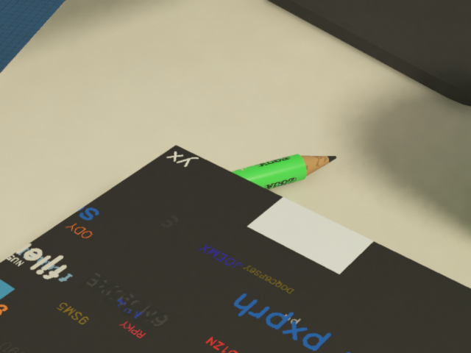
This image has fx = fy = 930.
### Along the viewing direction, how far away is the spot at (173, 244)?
265 millimetres

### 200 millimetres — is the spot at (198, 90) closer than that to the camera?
no

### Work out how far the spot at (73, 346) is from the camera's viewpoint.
233 millimetres

